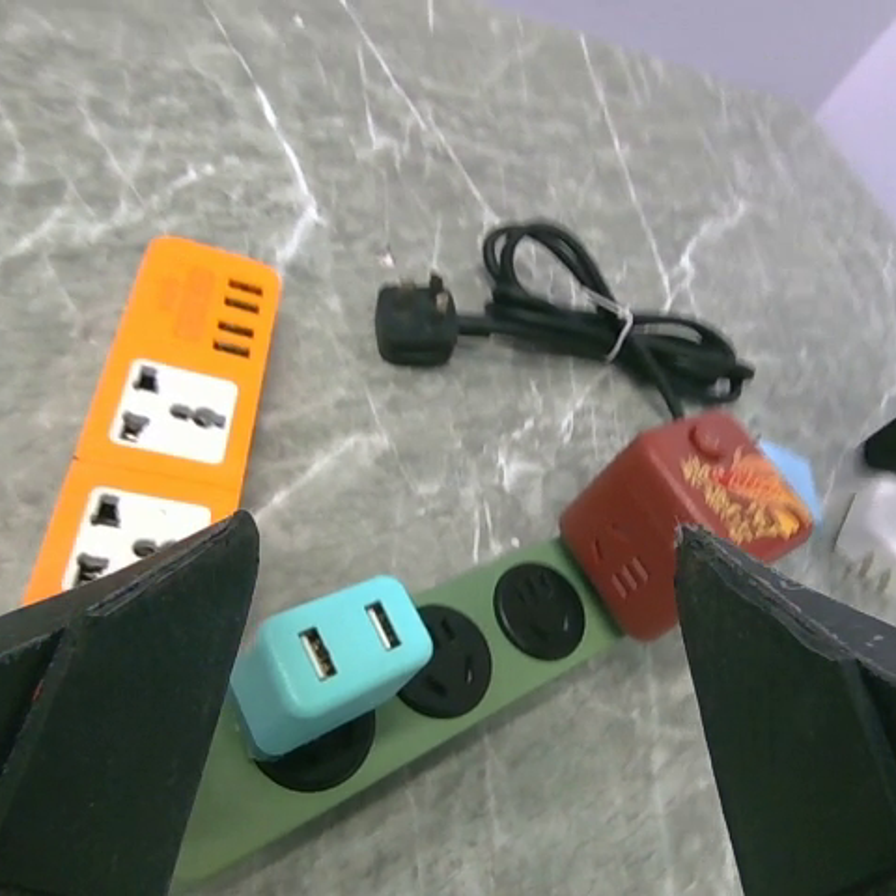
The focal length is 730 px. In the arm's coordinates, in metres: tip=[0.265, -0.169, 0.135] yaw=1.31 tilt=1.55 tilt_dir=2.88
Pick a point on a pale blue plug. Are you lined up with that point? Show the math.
Pale blue plug: at (331, 658)
Where the gripper would land, going straight down: (385, 623)
Offset right in the picture ≈ -0.012 m
Offset up in the picture ≈ -0.012 m
Picture right, in the arm's axes = (cos(yaw), sin(yaw)) = (cos(1.31), sin(1.31)) = (0.258, 0.966)
Picture up, in the arm's axes = (-sin(yaw), cos(yaw)) = (-0.966, 0.258)
Move = offset right * picture right + offset up * picture up = -0.012 * (0.258, 0.966) + (-0.012) * (-0.966, 0.258) = (0.008, -0.015) m
Goal = tip + move = (0.265, -0.169) + (0.008, -0.015) = (0.273, -0.184) m
Distance to move = sqrt(0.008^2 + (-0.015)^2) = 0.017 m
Lined up (within 0.02 m)? 0.017 < 0.02, so yes
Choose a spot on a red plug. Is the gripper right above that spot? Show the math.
Red plug: at (695, 471)
Where the gripper would land, going straight down: (385, 623)
Offset right in the picture ≈ 0.090 m
Offset up in the picture ≈ 0.064 m
Picture right, in the arm's axes = (cos(yaw), sin(yaw)) = (cos(1.31), sin(1.31)) = (0.258, 0.966)
Picture up, in the arm's axes = (-sin(yaw), cos(yaw)) = (-0.966, 0.258)
Move = offset right * picture right + offset up * picture up = 0.090 * (0.258, 0.966) + 0.064 * (-0.966, 0.258) = (-0.039, 0.103) m
Goal = tip + move = (0.265, -0.169) + (-0.039, 0.103) = (0.226, -0.066) m
Distance to move = sqrt((-0.039)^2 + 0.103^2) = 0.110 m
Lined up (within 0.02 m)? 0.110 >= 0.02, so no
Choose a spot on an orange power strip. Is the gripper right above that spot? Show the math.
Orange power strip: at (155, 471)
Where the gripper would land, going straight down: (385, 623)
Offset right in the picture ≈ -0.065 m
Offset up in the picture ≈ 0.053 m
Picture right, in the arm's axes = (cos(yaw), sin(yaw)) = (cos(1.31), sin(1.31)) = (0.258, 0.966)
Picture up, in the arm's axes = (-sin(yaw), cos(yaw)) = (-0.966, 0.258)
Move = offset right * picture right + offset up * picture up = -0.065 * (0.258, 0.966) + 0.053 * (-0.966, 0.258) = (-0.068, -0.049) m
Goal = tip + move = (0.265, -0.169) + (-0.068, -0.049) = (0.197, -0.218) m
Distance to move = sqrt((-0.068)^2 + (-0.049)^2) = 0.084 m
Lined up (within 0.02 m)? 0.084 >= 0.02, so no
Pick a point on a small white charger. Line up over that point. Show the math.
Small white charger: at (891, 531)
Where the gripper would land, going straight down: (385, 623)
Offset right in the picture ≈ 0.293 m
Offset up in the picture ≈ 0.138 m
Picture right, in the arm's axes = (cos(yaw), sin(yaw)) = (cos(1.31), sin(1.31)) = (0.258, 0.966)
Picture up, in the arm's axes = (-sin(yaw), cos(yaw)) = (-0.966, 0.258)
Move = offset right * picture right + offset up * picture up = 0.293 * (0.258, 0.966) + 0.138 * (-0.966, 0.258) = (-0.058, 0.319) m
Goal = tip + move = (0.265, -0.169) + (-0.058, 0.319) = (0.207, 0.150) m
Distance to move = sqrt((-0.058)^2 + 0.319^2) = 0.324 m
Lined up before moving (within 0.02 m)? 0.324 >= 0.02, so no
